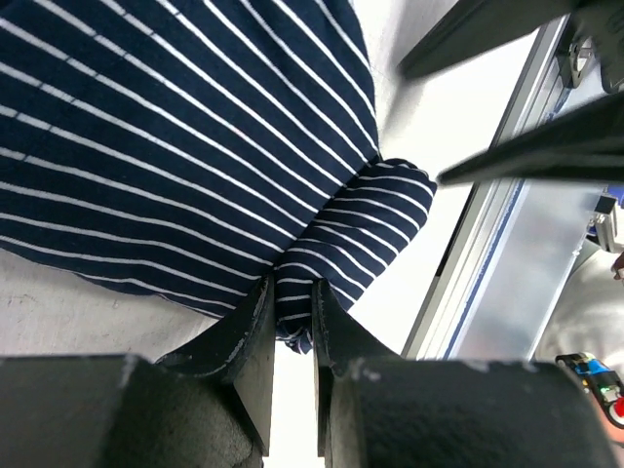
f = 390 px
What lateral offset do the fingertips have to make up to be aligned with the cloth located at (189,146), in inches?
The horizontal offset in the image from the tool tip to the cloth located at (189,146) is 1in left.
